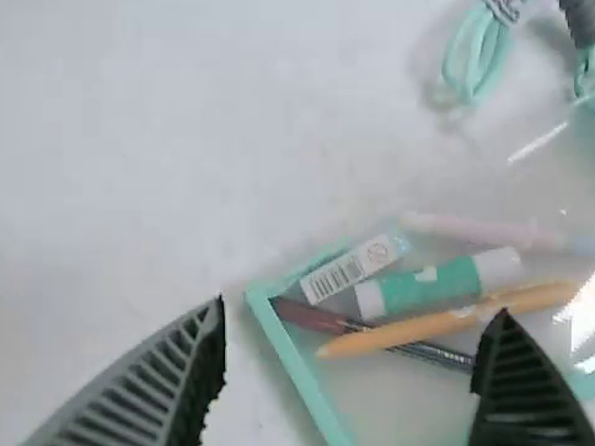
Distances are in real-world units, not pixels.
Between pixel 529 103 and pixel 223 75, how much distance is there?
6.62 inches

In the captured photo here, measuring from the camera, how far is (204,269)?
1.014 ft

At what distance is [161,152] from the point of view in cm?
31.8

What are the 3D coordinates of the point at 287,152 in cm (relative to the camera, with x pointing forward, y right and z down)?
(31.3, -0.6, -4.0)

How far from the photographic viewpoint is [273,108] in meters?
0.316

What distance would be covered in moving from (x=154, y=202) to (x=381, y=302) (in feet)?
0.457

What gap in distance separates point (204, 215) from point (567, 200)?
19.2 centimetres

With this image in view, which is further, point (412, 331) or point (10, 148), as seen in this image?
point (10, 148)

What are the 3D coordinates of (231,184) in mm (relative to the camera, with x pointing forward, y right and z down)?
(313, -37, -22)

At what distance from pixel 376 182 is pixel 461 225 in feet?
0.162

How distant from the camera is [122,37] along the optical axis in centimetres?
32.8

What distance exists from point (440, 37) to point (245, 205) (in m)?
0.143

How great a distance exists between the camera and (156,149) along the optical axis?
31.9cm

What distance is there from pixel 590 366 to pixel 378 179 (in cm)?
13.9

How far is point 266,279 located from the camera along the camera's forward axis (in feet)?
1.002

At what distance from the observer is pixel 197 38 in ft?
1.062

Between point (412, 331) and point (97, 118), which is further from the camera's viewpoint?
point (97, 118)

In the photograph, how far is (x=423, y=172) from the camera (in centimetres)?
30.5

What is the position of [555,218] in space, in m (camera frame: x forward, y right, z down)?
(0.296, 0.132, -0.003)

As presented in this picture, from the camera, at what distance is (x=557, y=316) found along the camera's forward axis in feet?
0.951
